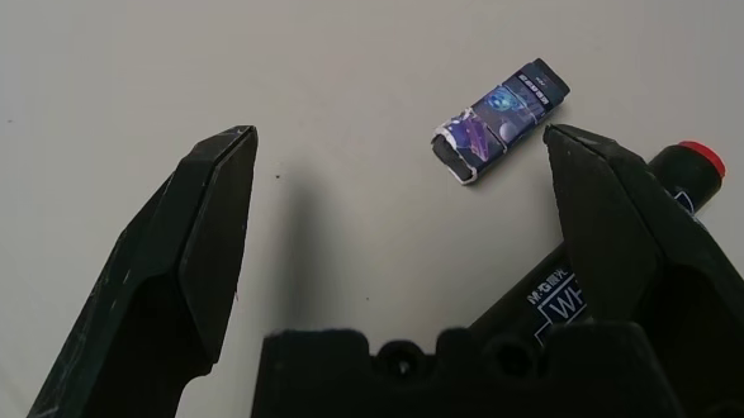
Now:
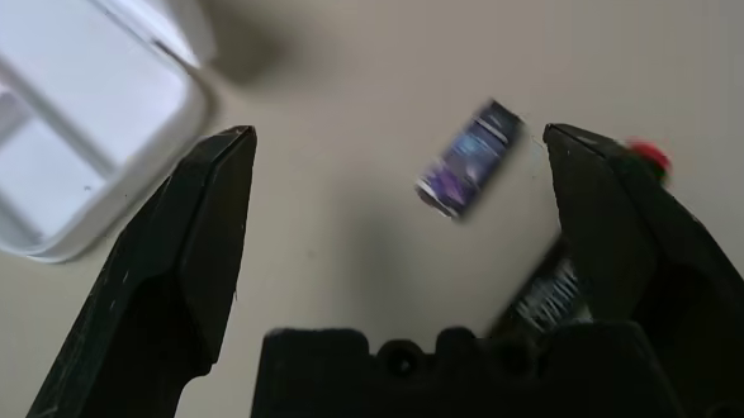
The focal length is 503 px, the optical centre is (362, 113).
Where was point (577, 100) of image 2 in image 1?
[630, 81]
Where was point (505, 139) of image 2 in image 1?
[545, 101]
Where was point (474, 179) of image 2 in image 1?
[504, 138]
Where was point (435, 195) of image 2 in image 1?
[457, 149]
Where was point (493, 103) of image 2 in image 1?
[538, 60]
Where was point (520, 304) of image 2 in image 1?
[532, 293]
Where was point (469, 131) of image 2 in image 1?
[508, 84]
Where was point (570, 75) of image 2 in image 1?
[627, 52]
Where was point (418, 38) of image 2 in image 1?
out of view
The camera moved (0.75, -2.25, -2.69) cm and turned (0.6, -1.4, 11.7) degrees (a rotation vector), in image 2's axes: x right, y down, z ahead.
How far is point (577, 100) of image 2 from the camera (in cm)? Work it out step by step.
Match in image 1: (630, 81)
Lens distortion: small
With the camera's turn undone = (630, 81) rotated by (-0.6, 1.4, -11.7) degrees = (634, 30)
Shift in y = 30 − 100 = -70 px
Pixels from centre = 30 − 113 = -83 px
Depth = (focal length × move down − pixels from centre × move ahead) ÷ shift = (503 × (-2.25) − (-83) × (-2.69)) ÷ (-70) = (-1131.75 − 223.27) ÷ (-70) = -1355.02 ÷ (-70) = 19.4 cm
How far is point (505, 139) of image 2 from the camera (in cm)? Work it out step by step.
Match in image 1: (545, 101)
Lens distortion: small
With the camera's turn undone = (545, 101) rotated by (-0.6, 1.4, -11.7) degrees = (553, 68)
Shift in y = 68 − 139 = -71 px
Pixels from centre = 68 − 113 = -45 px
Depth = (focal length × move down − pixels from centre × move ahead) ÷ shift = (503 × (-2.25) − (-45) × (-2.69)) ÷ (-71) = (-1131.75 − 121.05) ÷ (-71) = -1252.8 ÷ (-71) = 17.6 cm
